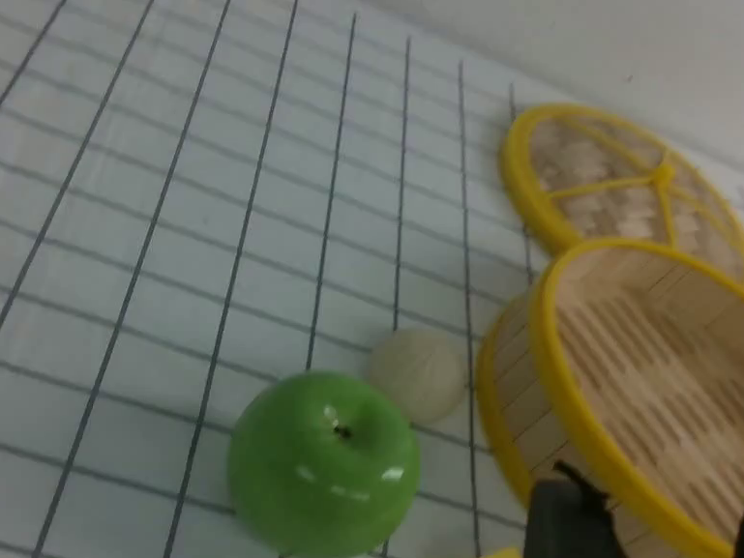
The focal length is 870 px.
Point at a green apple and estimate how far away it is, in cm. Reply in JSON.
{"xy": [325, 471], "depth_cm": 33.2}
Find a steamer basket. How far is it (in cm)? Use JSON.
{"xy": [656, 384], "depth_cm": 50.8}
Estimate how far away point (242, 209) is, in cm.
50.5
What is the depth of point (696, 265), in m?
0.535
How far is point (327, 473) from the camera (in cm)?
33.2
